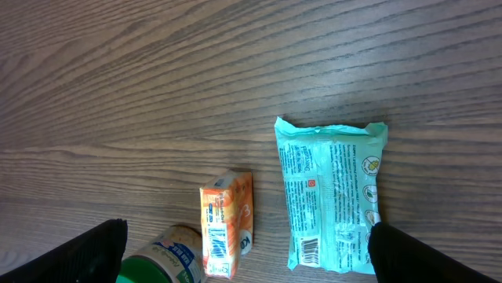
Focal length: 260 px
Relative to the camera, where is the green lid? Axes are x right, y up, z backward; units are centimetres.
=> [-8.4, -10.3, -19.9]
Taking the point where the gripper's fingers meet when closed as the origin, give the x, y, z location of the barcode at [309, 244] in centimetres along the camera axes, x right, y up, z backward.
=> [4.7, -4.6, -10.2]
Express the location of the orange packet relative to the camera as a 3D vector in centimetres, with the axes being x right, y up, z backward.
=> [-1.5, -3.8, -18.6]
